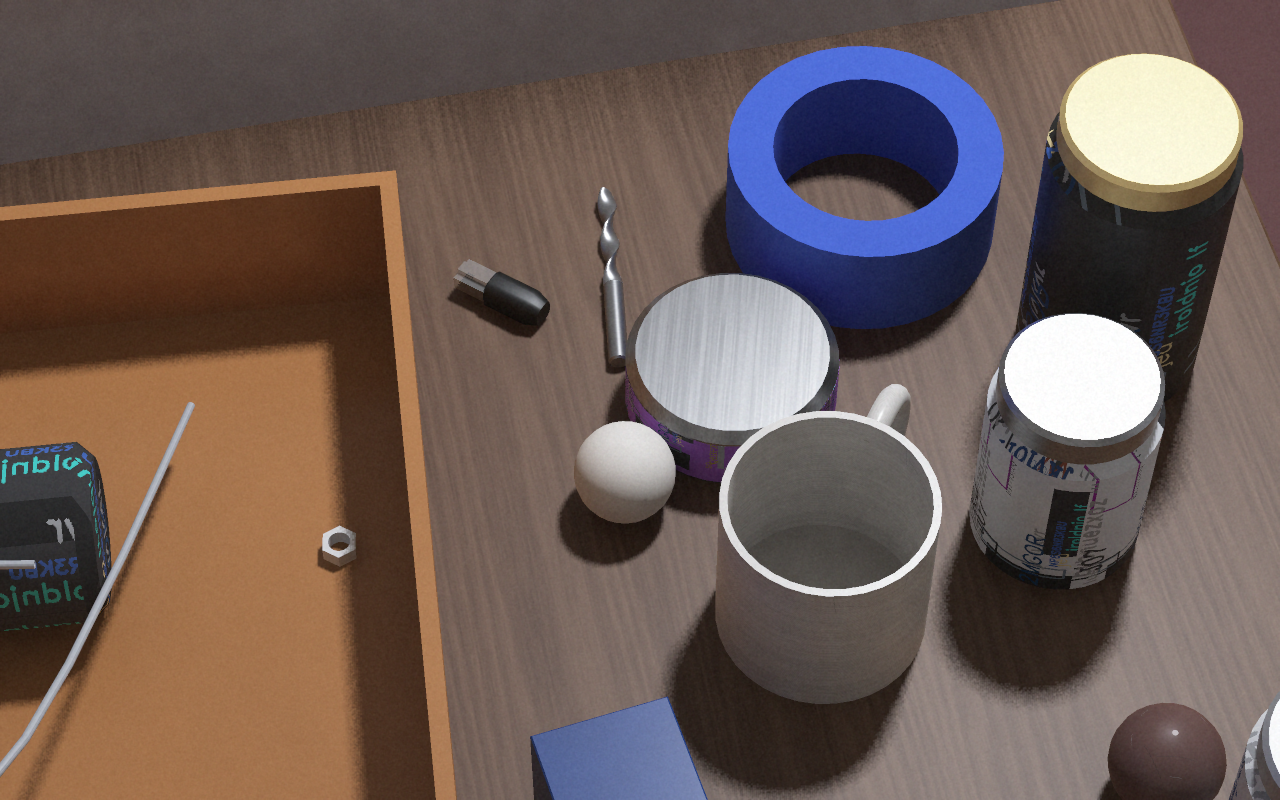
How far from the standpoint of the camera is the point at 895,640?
44.42 inches

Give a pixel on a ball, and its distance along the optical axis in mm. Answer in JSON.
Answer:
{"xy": [624, 472], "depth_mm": 1167}

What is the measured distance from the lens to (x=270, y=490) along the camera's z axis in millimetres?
1202

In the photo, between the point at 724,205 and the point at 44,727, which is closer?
the point at 44,727

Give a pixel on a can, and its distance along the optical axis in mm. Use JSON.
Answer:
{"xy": [726, 366], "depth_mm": 1198}

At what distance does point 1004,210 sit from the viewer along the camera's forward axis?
128.8cm

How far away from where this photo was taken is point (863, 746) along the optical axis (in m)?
1.138

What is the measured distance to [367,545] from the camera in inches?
46.74

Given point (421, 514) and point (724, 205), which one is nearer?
point (421, 514)

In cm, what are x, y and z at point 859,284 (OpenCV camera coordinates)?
(8.9, -4.7, 122.8)

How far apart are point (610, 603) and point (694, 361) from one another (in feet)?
0.336

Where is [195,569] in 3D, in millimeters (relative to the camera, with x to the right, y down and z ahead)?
(-173, 66, 1181)

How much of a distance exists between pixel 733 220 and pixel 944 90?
0.340 feet

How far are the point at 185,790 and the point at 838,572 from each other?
26.3cm

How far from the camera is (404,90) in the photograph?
146.2cm

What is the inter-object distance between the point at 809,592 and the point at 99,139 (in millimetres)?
517

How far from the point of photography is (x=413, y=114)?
4.331 feet

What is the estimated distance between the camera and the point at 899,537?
117.1 cm
